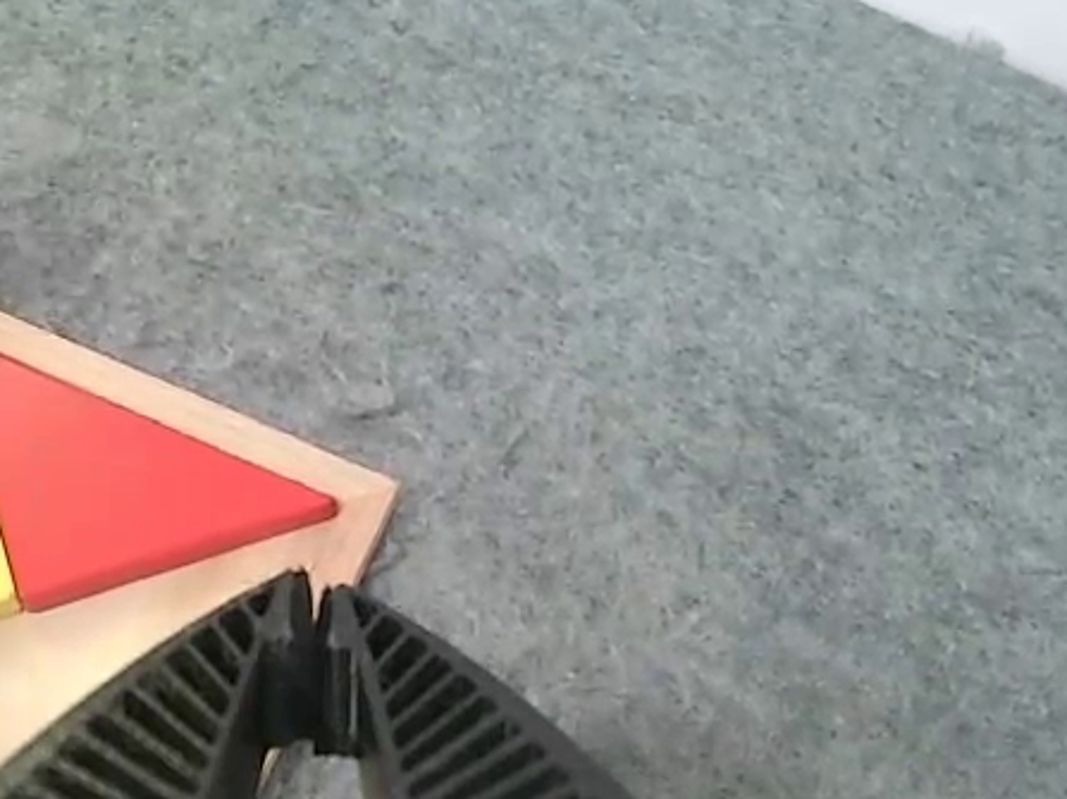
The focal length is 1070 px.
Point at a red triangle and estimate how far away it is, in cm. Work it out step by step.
Location: (110, 499)
Edge pixels: (70, 599), (148, 418)
Span in pixels = sqrt((148 - 70)^2 + (599 - 418)^2) = 197 px
Actual span: about 4.4 cm
Depth = focal length * actual span / span in pixels = 1070 * 4.4 / 197 = 23.9 cm
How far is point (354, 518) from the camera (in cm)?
23.8
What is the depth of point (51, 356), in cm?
25.0
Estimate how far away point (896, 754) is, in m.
0.23
